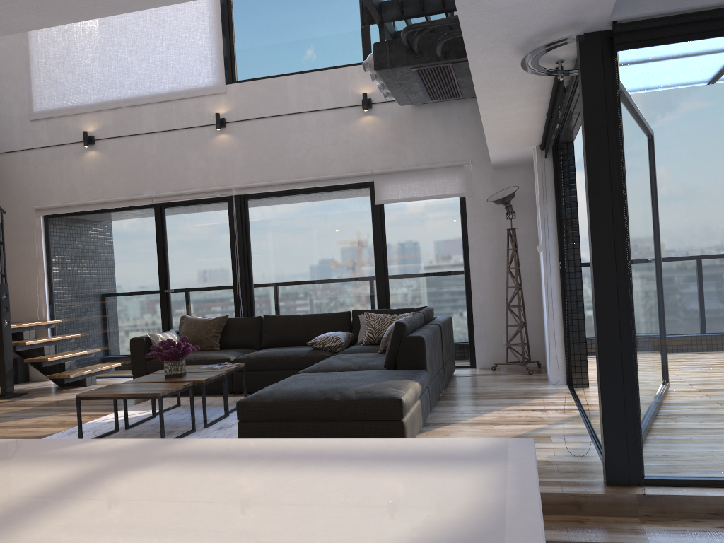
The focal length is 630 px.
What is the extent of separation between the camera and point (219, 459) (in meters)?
1.11

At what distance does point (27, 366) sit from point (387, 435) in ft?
19.9

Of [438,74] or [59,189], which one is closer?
[438,74]

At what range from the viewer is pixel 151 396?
4.07 meters

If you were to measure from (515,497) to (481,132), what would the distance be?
598 cm

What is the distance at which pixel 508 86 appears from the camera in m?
3.58

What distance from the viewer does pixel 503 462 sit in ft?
3.25

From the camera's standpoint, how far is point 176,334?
6376 mm

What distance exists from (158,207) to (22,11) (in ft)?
16.0

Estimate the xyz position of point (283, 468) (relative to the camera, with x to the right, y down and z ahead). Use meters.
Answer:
(-0.13, 0.31, 1.03)

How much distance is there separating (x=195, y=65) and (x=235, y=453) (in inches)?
270

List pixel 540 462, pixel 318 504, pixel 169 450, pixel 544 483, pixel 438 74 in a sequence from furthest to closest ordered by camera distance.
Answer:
pixel 438 74
pixel 540 462
pixel 544 483
pixel 169 450
pixel 318 504

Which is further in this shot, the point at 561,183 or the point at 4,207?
the point at 4,207

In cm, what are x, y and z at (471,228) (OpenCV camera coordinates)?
(113, -55, 649)

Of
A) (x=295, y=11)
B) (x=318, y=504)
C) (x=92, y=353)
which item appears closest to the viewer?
(x=318, y=504)

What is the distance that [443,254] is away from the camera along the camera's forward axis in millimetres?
6645

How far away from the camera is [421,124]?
6.59 meters

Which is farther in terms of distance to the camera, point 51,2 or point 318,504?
point 51,2

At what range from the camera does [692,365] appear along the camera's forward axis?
2.78m

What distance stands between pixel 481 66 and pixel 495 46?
268 mm

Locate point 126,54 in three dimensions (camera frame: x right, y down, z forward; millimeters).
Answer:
(-2770, -2667, 7387)

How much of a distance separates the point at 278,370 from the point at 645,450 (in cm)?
354

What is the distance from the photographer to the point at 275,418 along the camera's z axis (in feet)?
11.8
